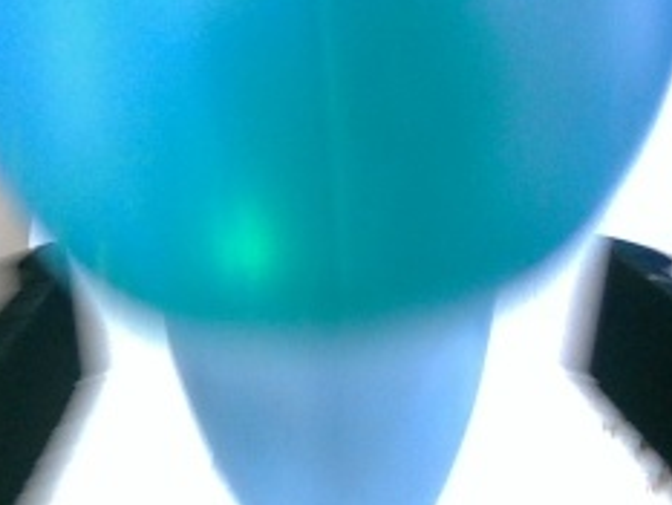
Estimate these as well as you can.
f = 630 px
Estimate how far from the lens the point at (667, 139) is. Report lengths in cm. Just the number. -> 32.4
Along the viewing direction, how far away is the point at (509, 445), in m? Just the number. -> 0.238
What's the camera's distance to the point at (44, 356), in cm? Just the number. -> 7.9
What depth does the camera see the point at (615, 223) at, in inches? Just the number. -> 11.6
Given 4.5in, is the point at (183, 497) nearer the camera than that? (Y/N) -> N
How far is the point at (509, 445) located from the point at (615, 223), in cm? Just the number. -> 11.9
